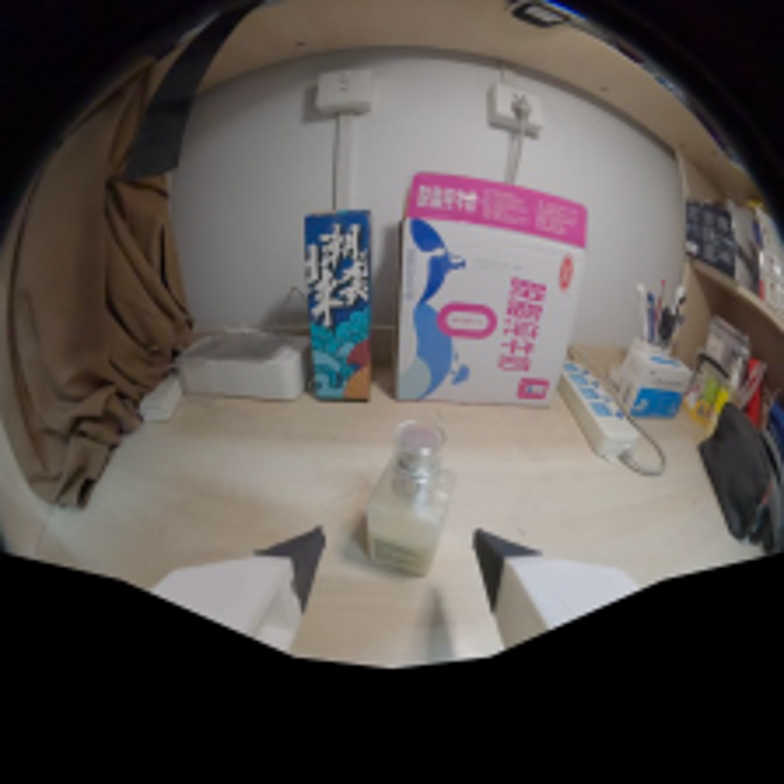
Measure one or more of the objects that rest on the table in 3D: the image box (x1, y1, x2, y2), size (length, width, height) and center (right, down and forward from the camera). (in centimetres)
- glass perfume bottle: [368, 420, 455, 574]; [4.6, 3.6, 11.3]; [1.0, 7.7, 18.1] cm

